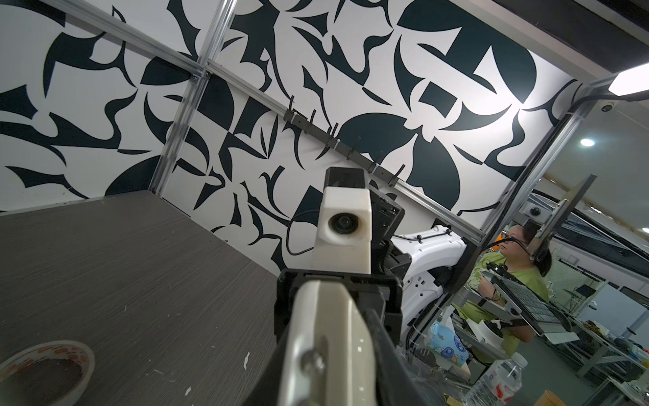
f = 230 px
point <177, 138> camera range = 774 mm.
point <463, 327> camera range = 1175 mm.
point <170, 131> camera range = 762 mm.
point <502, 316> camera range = 729 mm.
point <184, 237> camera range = 669 mm.
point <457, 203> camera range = 701 mm.
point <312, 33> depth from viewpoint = 693 mm.
